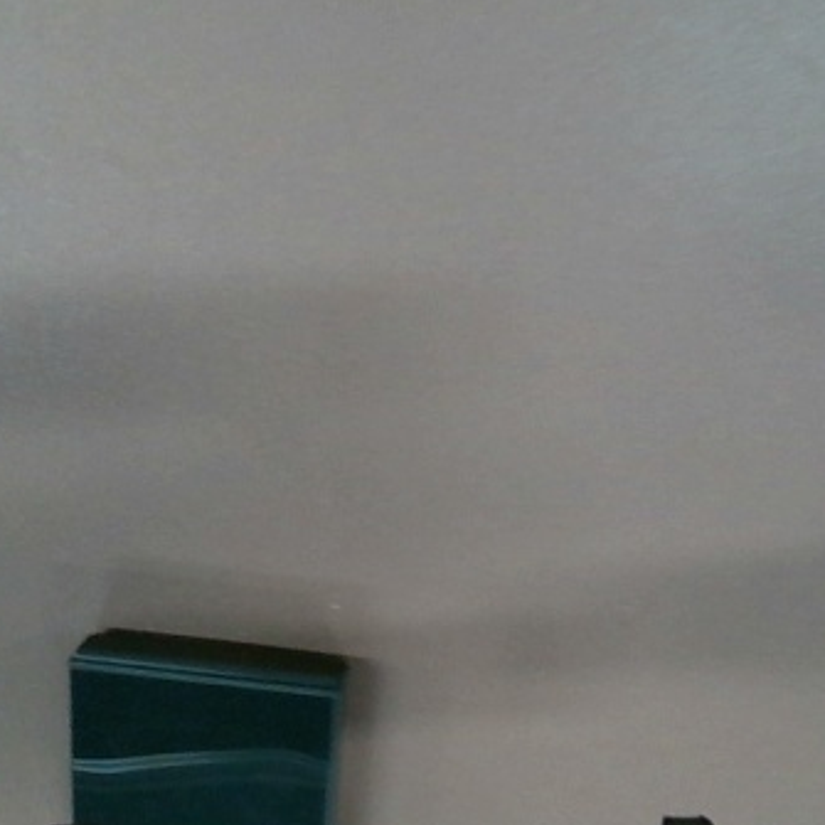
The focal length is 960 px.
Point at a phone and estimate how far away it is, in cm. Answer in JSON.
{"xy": [208, 786], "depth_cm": 25.1}
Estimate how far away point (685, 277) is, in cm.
22.4
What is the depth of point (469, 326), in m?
0.231
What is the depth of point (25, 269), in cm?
23.3
